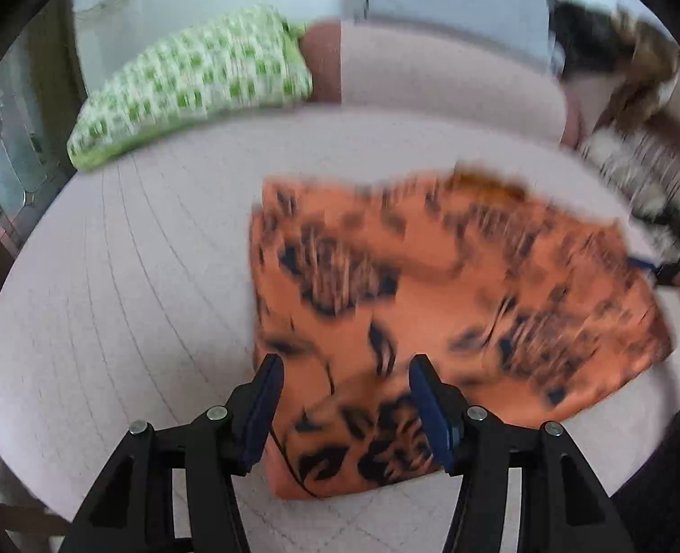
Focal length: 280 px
**Farther one, the pale quilted sofa seat at [142, 271] or point [310, 345]?**
pale quilted sofa seat at [142, 271]

**Which has the larger depth value, the green-and-white checked cushion at [192, 86] or the spot at [445, 82]?**
spot at [445, 82]

**Tell me how far into the scene point [433, 479] sits, measured from the camera. (Unit: mm) Leave out the unit.**
123

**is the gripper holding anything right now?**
no, it looks empty

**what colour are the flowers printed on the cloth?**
dark, nearly black

**If I'm looking through this camera, how far away is point [521, 360], in mm? Leave out the unit.**
144

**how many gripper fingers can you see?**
two

